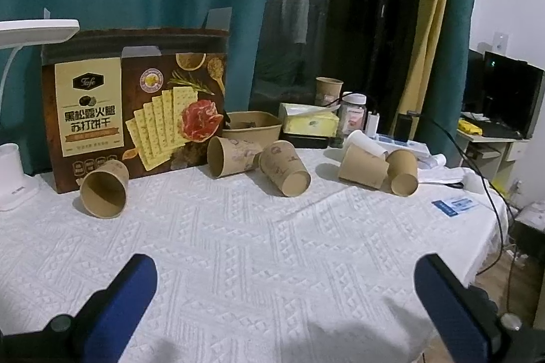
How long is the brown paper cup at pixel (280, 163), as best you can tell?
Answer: approximately 10.0 centimetres
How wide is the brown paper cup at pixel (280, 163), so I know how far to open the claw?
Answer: approximately 6.1 centimetres
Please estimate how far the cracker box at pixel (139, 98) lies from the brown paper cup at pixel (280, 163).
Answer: approximately 26.2 centimetres
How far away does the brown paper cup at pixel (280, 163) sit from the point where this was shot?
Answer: approximately 51.3 centimetres
